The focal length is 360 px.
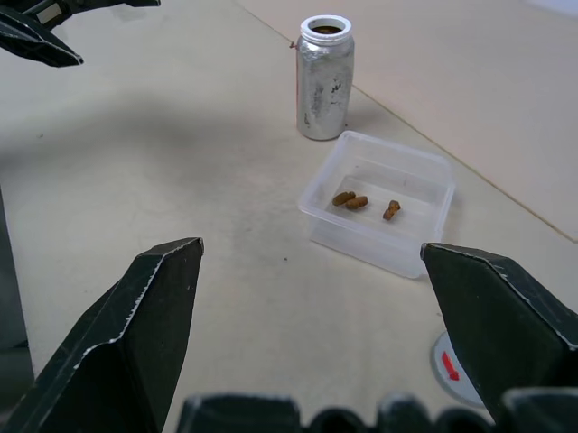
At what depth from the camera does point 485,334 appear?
0.246 ft

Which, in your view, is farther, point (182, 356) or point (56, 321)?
point (56, 321)

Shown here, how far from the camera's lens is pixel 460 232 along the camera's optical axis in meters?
0.297

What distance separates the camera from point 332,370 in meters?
0.230

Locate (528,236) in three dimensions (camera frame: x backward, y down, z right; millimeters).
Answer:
(-294, 17, 203)

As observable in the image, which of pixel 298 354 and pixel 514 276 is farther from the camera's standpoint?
pixel 298 354

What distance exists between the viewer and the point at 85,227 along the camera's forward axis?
1.003 ft

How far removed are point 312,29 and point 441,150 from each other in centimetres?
17.5

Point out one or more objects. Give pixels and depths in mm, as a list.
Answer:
- jar [323, 78]: 327 mm
- box [381, 199]: 320 mm

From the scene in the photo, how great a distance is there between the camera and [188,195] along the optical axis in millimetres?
329

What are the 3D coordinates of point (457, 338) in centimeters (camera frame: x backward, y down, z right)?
(-8.6, 3.0, 4.2)

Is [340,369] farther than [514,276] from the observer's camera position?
Yes

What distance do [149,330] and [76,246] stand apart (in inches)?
10.63

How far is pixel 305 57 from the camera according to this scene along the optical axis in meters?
0.323

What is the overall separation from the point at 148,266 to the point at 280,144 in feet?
1.034

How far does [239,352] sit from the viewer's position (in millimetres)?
238

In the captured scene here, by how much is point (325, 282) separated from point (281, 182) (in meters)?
0.112

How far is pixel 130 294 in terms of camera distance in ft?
0.215
